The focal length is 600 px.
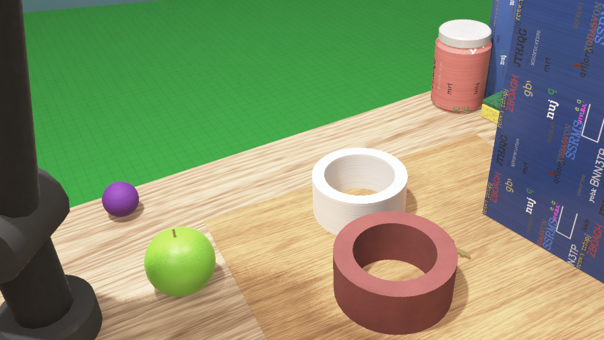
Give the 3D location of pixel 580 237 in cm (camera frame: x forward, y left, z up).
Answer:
(56.2, -26.1, -6.3)

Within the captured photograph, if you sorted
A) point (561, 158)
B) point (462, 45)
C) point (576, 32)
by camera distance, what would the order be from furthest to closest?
point (462, 45), point (561, 158), point (576, 32)

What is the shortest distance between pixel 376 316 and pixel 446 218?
0.177 m

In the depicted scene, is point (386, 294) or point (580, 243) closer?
point (386, 294)

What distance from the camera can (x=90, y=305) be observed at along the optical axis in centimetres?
52.6

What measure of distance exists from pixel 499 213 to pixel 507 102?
0.128 m

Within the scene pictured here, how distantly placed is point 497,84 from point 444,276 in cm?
40.9

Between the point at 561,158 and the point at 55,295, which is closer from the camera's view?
the point at 55,295

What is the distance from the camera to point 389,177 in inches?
26.14

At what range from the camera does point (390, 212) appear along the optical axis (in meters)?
0.586

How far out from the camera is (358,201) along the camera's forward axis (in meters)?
0.603

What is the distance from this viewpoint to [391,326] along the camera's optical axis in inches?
20.45

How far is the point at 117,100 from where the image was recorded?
2.625 metres

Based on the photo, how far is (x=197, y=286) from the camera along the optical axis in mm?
553

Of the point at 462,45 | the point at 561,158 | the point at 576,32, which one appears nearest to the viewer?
the point at 576,32

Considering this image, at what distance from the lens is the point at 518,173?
0.590 metres

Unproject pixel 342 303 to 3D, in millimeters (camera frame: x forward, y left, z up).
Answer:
(543, -37, -120)

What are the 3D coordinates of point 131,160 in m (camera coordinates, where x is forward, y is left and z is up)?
(2.234, 0.633, 0.034)

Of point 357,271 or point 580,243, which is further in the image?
point 580,243

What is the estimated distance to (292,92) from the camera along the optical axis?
2.616m

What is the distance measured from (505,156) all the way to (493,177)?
0.105 feet

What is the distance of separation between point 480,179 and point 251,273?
29.5 centimetres

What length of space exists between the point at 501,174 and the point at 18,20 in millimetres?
457
